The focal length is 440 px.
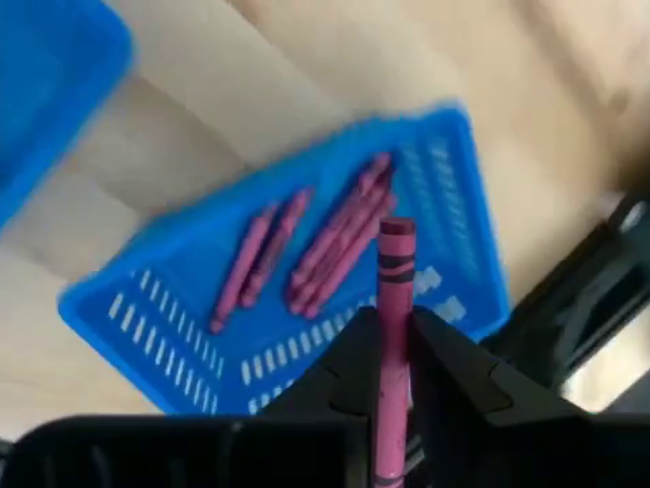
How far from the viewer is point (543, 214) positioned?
24.9 centimetres

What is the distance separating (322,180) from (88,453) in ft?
0.581

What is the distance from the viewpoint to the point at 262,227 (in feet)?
0.670

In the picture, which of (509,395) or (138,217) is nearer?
(509,395)

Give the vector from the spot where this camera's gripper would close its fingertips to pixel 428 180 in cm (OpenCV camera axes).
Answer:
(2.8, -4.7, 8.8)

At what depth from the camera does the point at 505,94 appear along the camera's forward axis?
0.683ft

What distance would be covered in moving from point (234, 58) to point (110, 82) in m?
0.067

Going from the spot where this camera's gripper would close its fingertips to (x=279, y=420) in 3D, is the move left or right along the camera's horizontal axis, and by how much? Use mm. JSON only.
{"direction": "left", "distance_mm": 22}

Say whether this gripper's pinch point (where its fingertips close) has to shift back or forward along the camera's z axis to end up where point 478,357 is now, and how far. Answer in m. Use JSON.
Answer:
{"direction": "back", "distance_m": 0.033}

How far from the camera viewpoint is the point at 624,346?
309mm

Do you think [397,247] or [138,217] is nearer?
[397,247]

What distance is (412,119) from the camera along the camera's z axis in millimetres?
150

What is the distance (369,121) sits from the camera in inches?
7.86

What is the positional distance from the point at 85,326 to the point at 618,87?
27.0cm

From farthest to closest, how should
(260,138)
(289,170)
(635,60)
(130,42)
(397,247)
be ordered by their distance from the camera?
(635,60) > (260,138) > (289,170) > (130,42) > (397,247)

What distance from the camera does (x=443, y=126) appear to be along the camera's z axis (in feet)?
0.505

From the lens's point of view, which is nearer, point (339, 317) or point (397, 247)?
point (397, 247)

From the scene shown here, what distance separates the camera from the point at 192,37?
0.556 feet

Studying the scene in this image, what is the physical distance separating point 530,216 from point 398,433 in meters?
0.185

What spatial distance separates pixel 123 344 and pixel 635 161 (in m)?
0.285

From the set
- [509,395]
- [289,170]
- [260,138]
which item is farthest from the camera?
[260,138]

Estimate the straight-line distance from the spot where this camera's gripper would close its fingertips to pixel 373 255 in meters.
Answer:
0.124

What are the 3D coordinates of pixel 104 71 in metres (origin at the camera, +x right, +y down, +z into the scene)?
(-0.057, -0.045, 0.118)

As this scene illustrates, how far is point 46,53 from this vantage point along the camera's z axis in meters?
0.160

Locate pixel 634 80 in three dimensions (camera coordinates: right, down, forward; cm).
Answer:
(16.4, -8.7, 22.1)

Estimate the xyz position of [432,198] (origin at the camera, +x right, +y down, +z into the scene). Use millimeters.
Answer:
(50, -21, 202)
